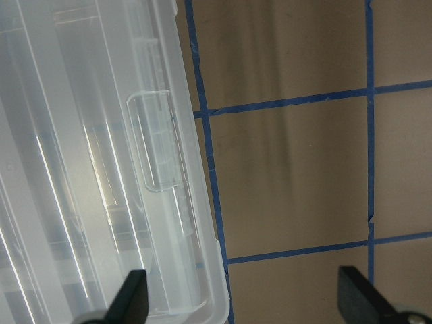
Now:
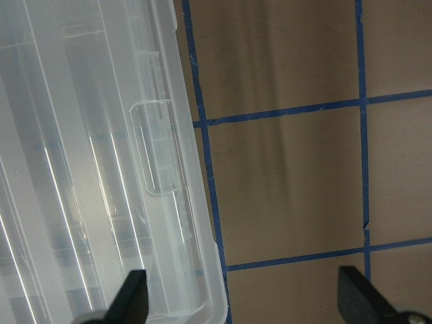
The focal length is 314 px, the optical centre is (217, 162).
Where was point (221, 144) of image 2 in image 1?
[223, 135]
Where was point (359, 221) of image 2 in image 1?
[364, 214]
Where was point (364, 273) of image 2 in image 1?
[366, 269]
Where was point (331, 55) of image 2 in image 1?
[338, 42]
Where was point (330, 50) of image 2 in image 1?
[337, 37]
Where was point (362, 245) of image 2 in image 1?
[366, 238]
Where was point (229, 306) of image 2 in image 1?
[230, 300]
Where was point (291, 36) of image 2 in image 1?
[296, 21]
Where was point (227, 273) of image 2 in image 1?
[229, 265]
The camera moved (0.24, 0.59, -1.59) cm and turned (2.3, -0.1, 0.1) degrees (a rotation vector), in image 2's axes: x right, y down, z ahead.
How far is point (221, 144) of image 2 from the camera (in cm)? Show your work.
Match in image 1: (223, 135)
Lens distortion: small
Corrected for the turn = (223, 135) rotated by (-2.3, 0.1, -0.1) degrees = (223, 148)
Parallax in y = 148 - 144 = 4 px, too small to triangulate
Estimated depth ≈ 47.0 cm
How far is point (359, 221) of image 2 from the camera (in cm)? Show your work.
Match in image 1: (364, 214)
Lens distortion: small
Corrected for the turn = (364, 214) rotated by (-2.3, 0.1, -0.1) degrees = (366, 227)
Parallax in x = 366 - 359 = 7 px, too small to triangulate
Estimated depth ≈ 50.5 cm
